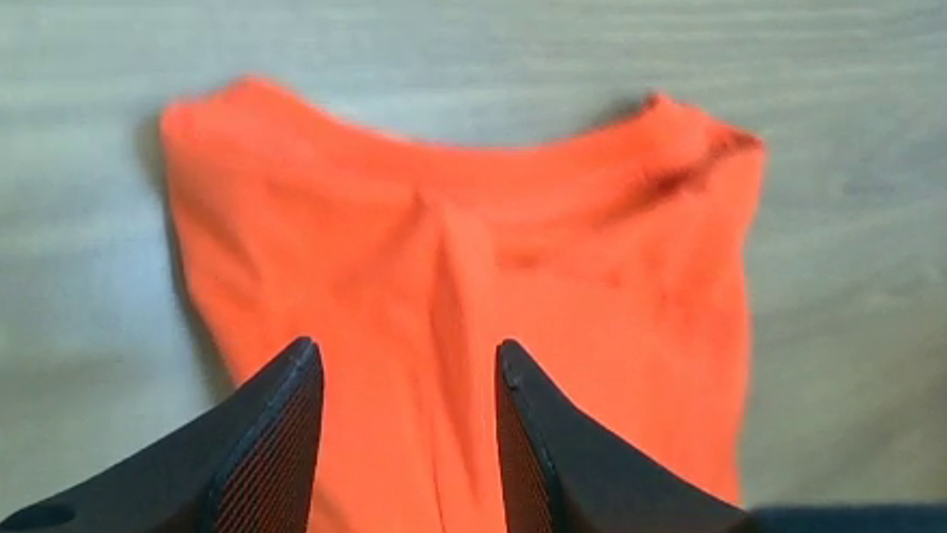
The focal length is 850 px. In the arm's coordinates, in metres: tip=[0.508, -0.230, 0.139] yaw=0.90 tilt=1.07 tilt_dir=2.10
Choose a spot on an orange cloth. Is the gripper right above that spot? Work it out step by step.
Orange cloth: pixel (589, 247)
Where the gripper would land: (199, 345)
Error right in the picture ≈ 0.146 m
Error up in the picture ≈ 0.034 m
Picture right, in the arm's axes = (cos(yaw), sin(yaw)) = (cos(0.90), sin(0.90)) = (0.622, 0.783)
Picture up, in the arm's axes = (-sin(yaw), cos(yaw)) = (-0.783, 0.622)
Move = error right × picture right + error up × picture up = 0.146 × (0.622, 0.783) + 0.034 × (-0.783, 0.622) = (0.064, 0.135) m
Goal = tip + move = (0.508, -0.230) + (0.064, 0.135) = (0.572, -0.095) m
Distance to move = √(0.064² + 0.135²) = 0.149 m
Lined up (within 0.02 m)? 0.149 ≥ 0.02, so no
